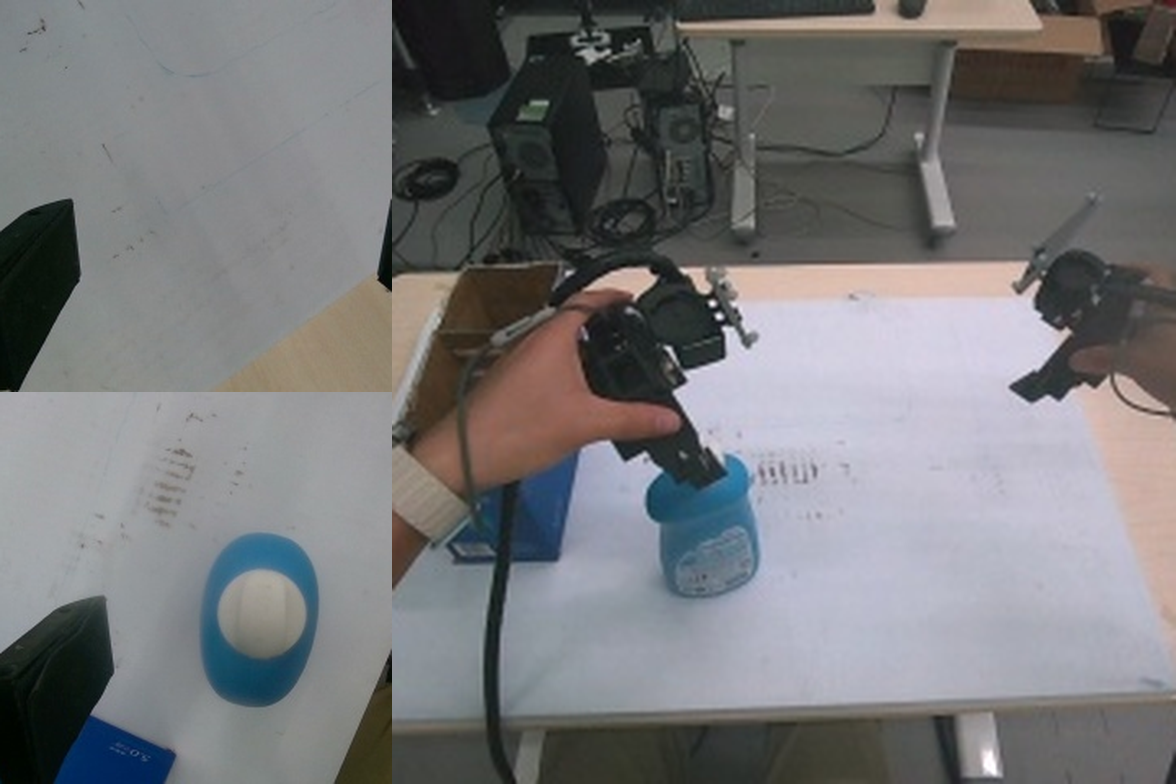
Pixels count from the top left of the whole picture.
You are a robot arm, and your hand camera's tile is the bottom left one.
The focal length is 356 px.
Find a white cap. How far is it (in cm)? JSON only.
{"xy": [262, 613], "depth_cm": 12.6}
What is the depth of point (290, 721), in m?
0.317
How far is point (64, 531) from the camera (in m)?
0.328
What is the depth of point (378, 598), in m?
0.312
